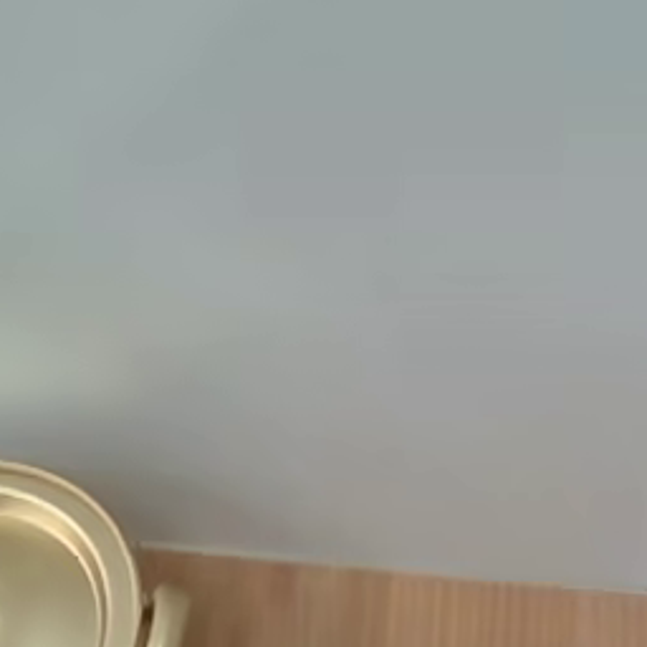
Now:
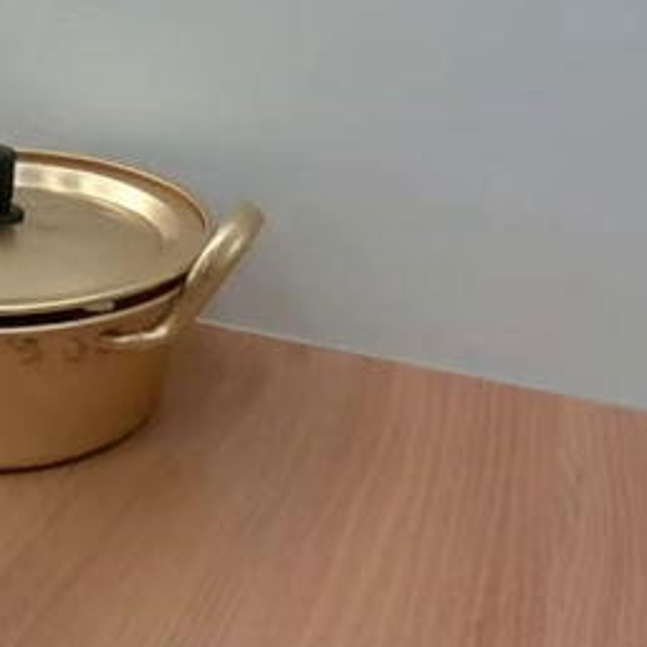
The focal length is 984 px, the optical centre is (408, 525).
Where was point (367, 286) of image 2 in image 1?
[341, 512]
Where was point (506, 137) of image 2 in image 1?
[459, 391]
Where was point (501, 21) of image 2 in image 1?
[423, 292]
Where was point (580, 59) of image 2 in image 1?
[530, 318]
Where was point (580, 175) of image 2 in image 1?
[555, 416]
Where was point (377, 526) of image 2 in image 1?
out of view
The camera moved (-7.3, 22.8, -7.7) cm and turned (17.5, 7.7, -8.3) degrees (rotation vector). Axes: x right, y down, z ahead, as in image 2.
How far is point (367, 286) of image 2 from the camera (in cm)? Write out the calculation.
Match in image 1: (341, 512)
Lens distortion: small
Corrected for the turn = (341, 512) rotated by (-17.5, -7.7, 8.3) degrees = (180, 803)
Disparity in y = 803 - 286 = 517 px
Pixels from centre = 803 - 525 = 278 px
Depth = (focal length * move down - pixels from centre * move ahead) / disparity = (984 * 22.8 - 278 * (-7.7)) / 517 = (22435.2 - (-2140.6)) / 517 = 24575.8 / 517 = 47.5 cm
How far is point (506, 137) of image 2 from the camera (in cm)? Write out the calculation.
Match in image 1: (459, 391)
Lens distortion: small
Corrected for the turn = (459, 391) rotated by (-17.5, -7.7, 8.3) degrees = (323, 693)
Disparity in y = 693 - 137 = 556 px
Pixels from centre = 693 - 525 = 168 px
Depth = (focal length * move down - pixels from centre * move ahead) / disparity = (984 * 22.8 - 168 * (-7.7)) / 556 = (22435.2 - (-1293.6)) / 556 = 23728.8 / 556 = 42.7 cm
